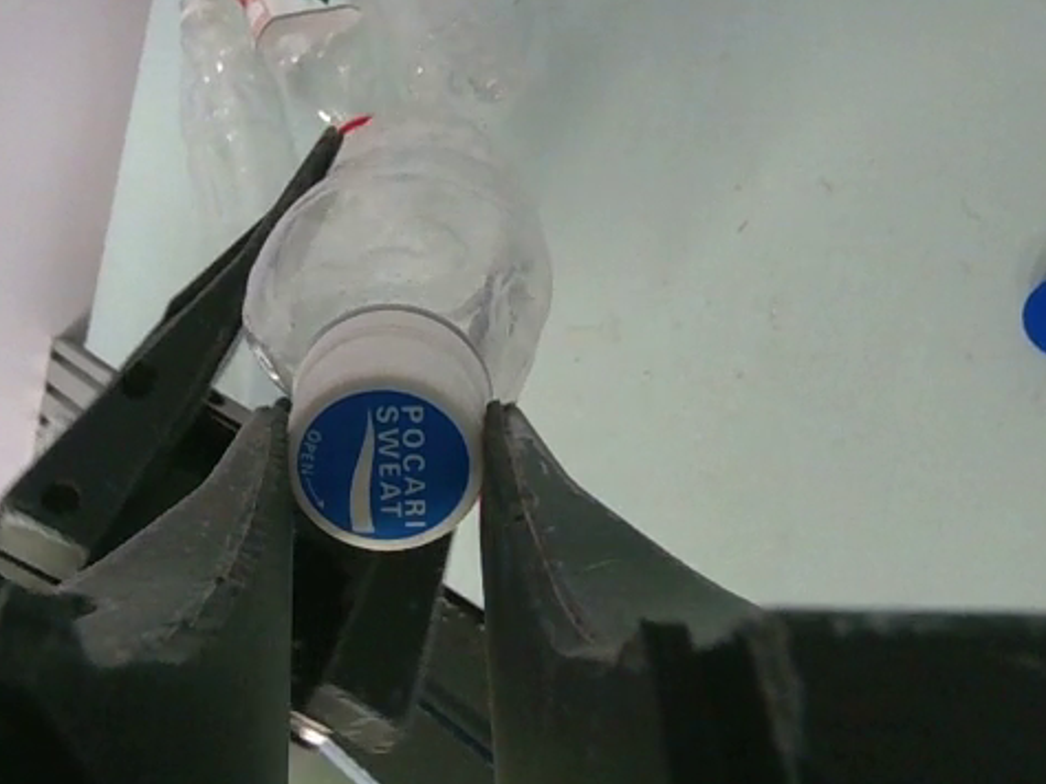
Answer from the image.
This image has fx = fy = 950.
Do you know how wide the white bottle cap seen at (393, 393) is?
About 2.6 cm across.

